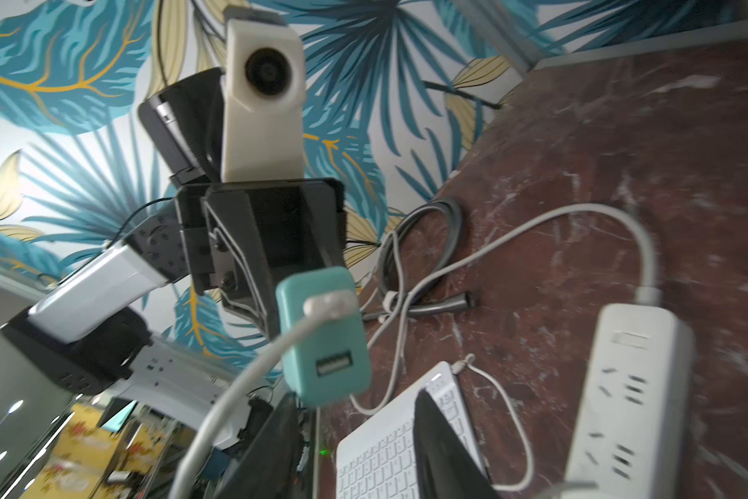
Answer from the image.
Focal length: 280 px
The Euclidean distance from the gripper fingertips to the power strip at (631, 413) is 7.7 in.
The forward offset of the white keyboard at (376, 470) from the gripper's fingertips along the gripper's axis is 5.5 in.
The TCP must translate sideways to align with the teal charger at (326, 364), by 0.4 in to the left.
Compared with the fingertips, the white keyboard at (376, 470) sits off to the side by 1.1 in to the right.
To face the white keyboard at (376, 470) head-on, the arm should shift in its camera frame down.
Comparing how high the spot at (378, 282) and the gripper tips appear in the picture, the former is higher.
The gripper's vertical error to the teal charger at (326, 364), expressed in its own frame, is 0.7 in up.
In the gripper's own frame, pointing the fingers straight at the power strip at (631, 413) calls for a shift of 6.8 in to the right and 3.0 in down.
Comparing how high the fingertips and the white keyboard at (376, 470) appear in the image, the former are higher.
